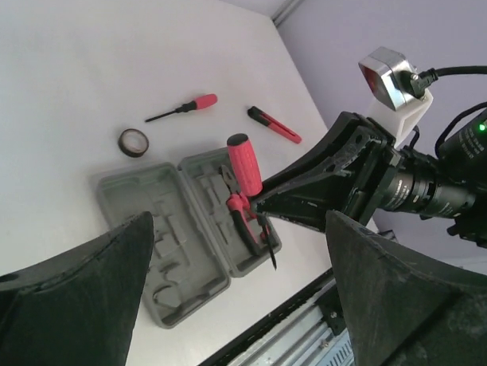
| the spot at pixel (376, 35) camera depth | 78 cm |
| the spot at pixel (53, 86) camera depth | 42 cm |
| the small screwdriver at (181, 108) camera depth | 53 cm |
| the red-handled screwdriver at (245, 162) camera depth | 26 cm |
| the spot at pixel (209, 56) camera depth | 66 cm |
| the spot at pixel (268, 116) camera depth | 68 cm |
